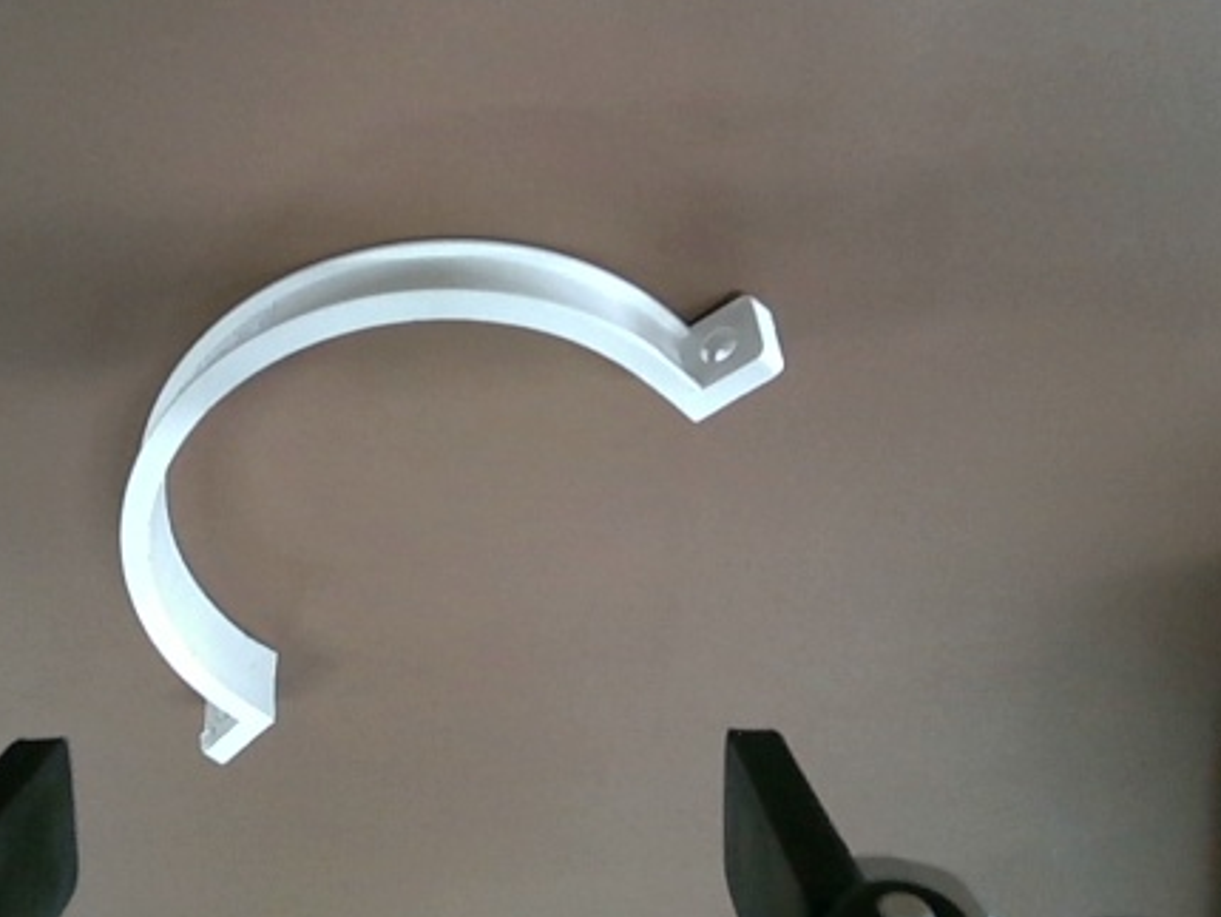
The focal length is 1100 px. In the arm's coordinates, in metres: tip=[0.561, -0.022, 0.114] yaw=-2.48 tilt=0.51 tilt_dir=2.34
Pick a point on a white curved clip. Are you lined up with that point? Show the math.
White curved clip: at (413, 279)
Spot straight below the gripper: (395, 313)
Gap right in the picture ≈ 0.005 m
Gap up in the picture ≈ 0.016 m
Picture right, in the arm's axes = (cos(yaw), sin(yaw)) = (cos(-2.48), sin(-2.48)) = (-0.789, -0.614)
Picture up, in the arm's axes = (-sin(yaw), cos(yaw)) = (0.614, -0.789)
Move = gap right × picture right + gap up × picture up = 0.005 × (-0.789, -0.614) + 0.016 × (0.614, -0.789) = (0.006, -0.016) m
Goal = tip + move = (0.561, -0.022) + (0.006, -0.016) = (0.567, -0.038) m
Length of the move = √(0.006² + (-0.016)²) = 0.017 m
Lined up (within 0.02 m)? 0.017 < 0.02, so yes
